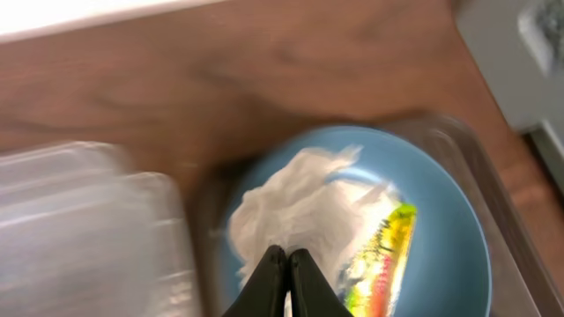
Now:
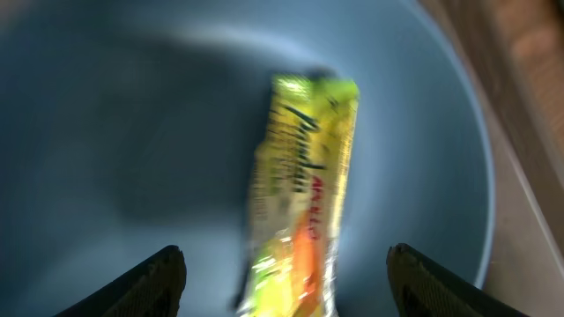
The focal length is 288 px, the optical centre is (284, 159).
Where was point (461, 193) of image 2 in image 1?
[473, 280]
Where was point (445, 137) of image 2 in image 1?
[464, 247]
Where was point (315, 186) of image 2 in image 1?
[391, 260]
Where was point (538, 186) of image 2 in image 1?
[536, 295]
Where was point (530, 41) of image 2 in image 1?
[525, 199]
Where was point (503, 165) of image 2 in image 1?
[509, 275]
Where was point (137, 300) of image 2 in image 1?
on the gripper
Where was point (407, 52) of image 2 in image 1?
[445, 200]
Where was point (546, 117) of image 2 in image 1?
[540, 249]
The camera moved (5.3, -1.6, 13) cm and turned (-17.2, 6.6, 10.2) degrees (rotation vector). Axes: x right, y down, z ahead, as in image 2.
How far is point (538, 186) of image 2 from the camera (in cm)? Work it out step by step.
Same point in image 1: (536, 295)
Lens distortion: small
With the camera's turn undone = (536, 295) rotated by (17.2, -6.6, -10.2) degrees = (479, 157)
Parallax in x = 479 - 538 = -59 px
Pixels from centre = 479 - 284 = 195 px
Depth = (focal length * move right - pixels from centre * move ahead) / parallax = (288 * 5.3 - 195 * 13) / (-59) = (1526.4 - 2535) / (-59) = -1008.6 / (-59) = 17.1 cm
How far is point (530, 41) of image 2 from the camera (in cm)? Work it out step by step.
Same point in image 1: (525, 199)
Lens distortion: small
With the camera's turn undone = (525, 199) rotated by (17.2, -6.6, -10.2) degrees = (474, 74)
Parallax in x = 474 - 530 = -56 px
Pixels from centre = 474 - 284 = 190 px
Depth = (focal length * move right - pixels from centre * move ahead) / parallax = (288 * 5.3 - 190 * 13) / (-56) = (1526.4 - 2470) / (-56) = -943.6 / (-56) = 16.9 cm
